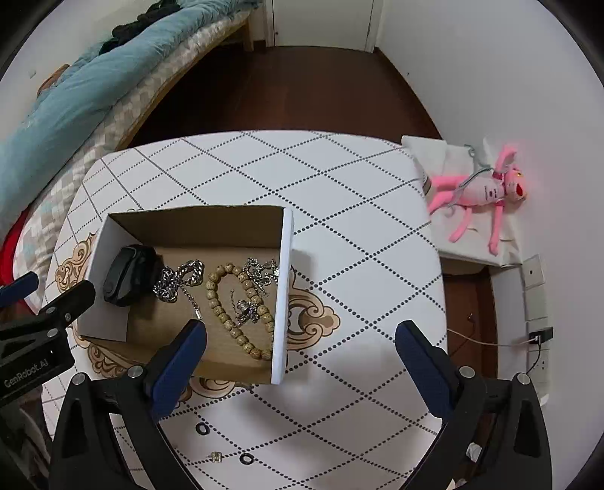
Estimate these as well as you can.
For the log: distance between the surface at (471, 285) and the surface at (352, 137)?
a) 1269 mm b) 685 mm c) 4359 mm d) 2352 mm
b
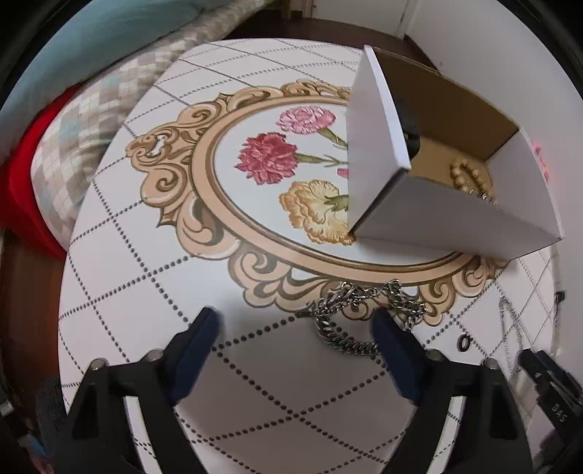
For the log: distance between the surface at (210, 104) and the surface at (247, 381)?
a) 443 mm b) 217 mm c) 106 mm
b
